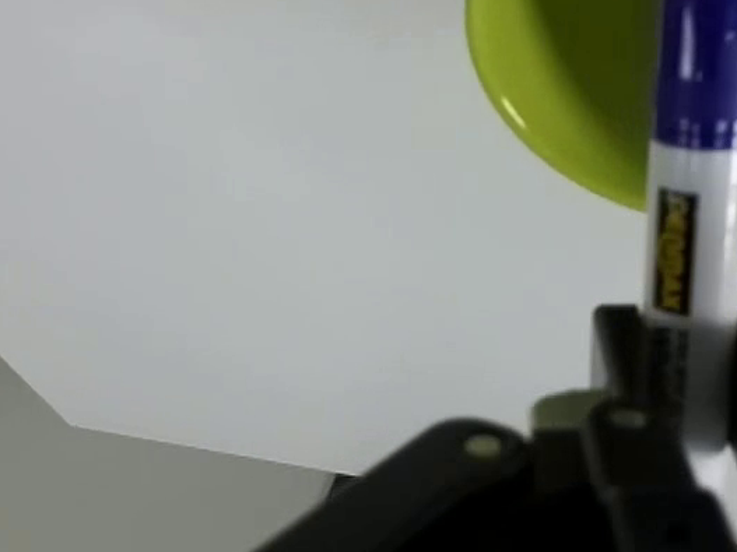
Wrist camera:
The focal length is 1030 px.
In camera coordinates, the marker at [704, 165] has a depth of 5.6 inches.
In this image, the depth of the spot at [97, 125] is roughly 16.7 inches.
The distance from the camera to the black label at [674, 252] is 5.8 inches.
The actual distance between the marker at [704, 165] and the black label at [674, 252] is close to 0.5 inches.
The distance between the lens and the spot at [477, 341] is 17.9 inches.
